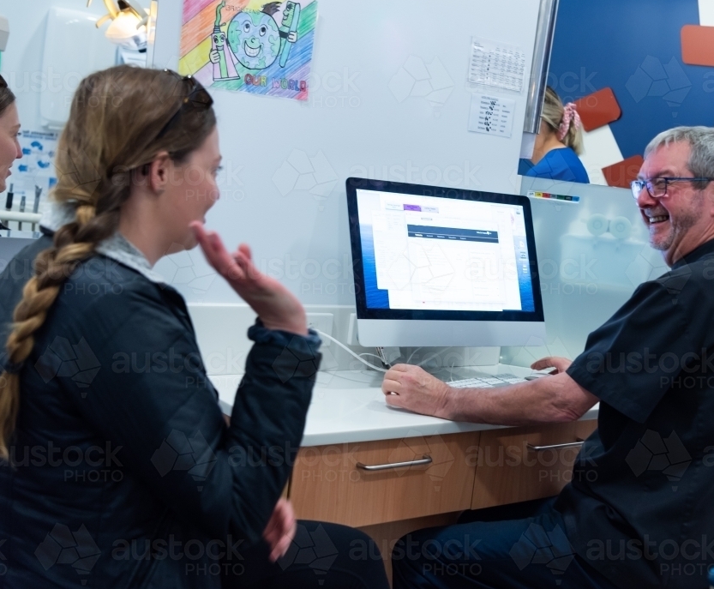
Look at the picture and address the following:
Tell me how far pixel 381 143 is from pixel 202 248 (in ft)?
4.02

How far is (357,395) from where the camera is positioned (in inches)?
71.8

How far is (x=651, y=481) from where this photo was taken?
154 centimetres

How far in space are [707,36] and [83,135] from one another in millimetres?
2840

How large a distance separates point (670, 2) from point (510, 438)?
2245 mm

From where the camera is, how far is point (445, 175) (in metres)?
2.28

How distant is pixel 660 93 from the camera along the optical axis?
10.5 ft

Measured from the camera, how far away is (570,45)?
312 centimetres

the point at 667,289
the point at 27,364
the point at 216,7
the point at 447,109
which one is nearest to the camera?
the point at 27,364

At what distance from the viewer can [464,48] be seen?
2.26 meters

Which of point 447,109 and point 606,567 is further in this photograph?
point 447,109

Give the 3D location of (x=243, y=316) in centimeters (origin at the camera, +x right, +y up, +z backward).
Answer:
(-28, -6, -195)

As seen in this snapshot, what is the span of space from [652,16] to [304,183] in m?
1.94

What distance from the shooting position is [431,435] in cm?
163

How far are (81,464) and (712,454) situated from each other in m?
1.17

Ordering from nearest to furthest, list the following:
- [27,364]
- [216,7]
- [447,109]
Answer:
[27,364]
[216,7]
[447,109]

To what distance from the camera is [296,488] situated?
1.48 m

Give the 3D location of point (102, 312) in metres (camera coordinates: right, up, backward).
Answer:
(-0.30, -0.02, -0.94)

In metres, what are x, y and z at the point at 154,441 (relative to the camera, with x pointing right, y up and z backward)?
(-0.24, -0.17, -0.92)

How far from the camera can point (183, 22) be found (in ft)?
5.99

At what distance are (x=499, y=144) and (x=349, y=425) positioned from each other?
117cm

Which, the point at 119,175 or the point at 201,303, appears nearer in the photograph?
the point at 119,175

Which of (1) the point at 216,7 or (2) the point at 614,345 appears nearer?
(2) the point at 614,345
